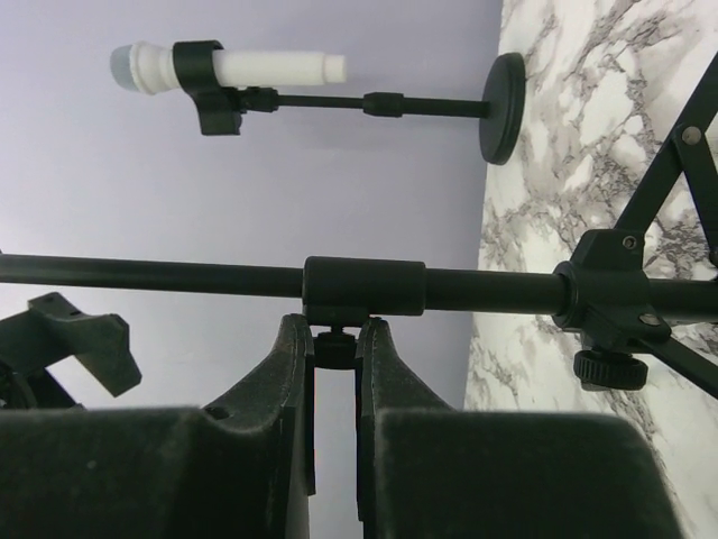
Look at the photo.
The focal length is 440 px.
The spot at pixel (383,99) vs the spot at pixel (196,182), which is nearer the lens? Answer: The spot at pixel (383,99).
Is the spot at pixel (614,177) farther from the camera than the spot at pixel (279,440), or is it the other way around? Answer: The spot at pixel (614,177).
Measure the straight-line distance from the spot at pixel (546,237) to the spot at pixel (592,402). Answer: 13.3 centimeters.
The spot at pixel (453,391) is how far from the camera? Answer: 62.6 centimeters.
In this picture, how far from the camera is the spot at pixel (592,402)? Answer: 25.8 centimeters.
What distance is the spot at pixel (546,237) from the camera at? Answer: 34.0 centimeters.
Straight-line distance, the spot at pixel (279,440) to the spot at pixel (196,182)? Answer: 57.6 centimeters.
